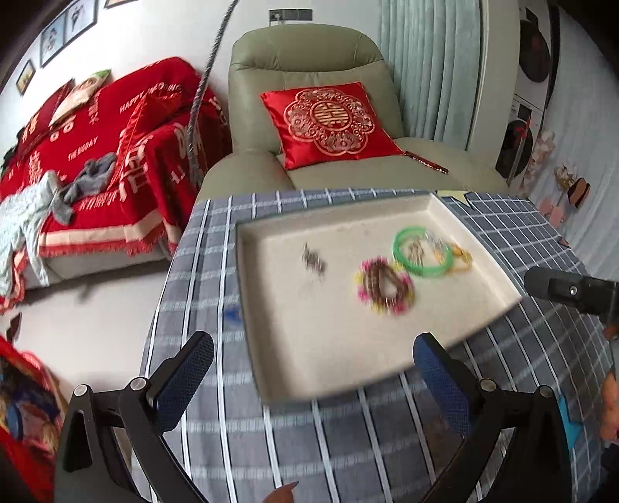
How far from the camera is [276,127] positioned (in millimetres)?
724

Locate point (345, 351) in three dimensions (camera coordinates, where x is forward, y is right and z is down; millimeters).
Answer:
(198, 29, 76)

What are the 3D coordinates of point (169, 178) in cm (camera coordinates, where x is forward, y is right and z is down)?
(59.8, -43.3, -26.0)

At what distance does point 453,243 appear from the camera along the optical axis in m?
0.29

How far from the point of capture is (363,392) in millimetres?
175

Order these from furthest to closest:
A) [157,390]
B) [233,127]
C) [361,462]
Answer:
[233,127]
[361,462]
[157,390]

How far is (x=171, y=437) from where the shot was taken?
5.47 inches

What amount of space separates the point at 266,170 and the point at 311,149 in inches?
7.03

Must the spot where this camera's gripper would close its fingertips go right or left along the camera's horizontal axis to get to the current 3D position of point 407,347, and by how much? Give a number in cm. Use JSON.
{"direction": "right", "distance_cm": 8.7}

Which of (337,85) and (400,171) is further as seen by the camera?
(337,85)

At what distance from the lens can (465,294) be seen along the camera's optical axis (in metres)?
0.23

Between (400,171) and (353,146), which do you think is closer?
(400,171)

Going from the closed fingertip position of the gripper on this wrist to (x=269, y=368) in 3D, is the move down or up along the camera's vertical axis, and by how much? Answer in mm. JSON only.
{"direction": "down", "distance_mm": 53}

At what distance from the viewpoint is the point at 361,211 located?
1.029 feet

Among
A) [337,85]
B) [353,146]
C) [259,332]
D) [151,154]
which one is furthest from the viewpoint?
[337,85]

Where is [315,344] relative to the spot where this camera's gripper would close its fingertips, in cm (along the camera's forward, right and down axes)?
(7.2, 0.3, 3.6)

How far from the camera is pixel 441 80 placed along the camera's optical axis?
0.69 meters

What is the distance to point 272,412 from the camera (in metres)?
0.16

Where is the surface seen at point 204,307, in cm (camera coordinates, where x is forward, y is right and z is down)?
(23.4, -11.4, 4.6)

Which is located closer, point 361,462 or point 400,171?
point 361,462

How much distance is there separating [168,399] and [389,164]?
0.76m

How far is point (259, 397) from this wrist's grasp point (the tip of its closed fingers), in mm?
66

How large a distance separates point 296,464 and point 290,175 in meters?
0.69

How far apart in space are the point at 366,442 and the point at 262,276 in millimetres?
194

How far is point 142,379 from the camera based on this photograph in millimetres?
64

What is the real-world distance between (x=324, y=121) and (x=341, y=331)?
71.6 cm

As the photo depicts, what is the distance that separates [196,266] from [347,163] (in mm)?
574
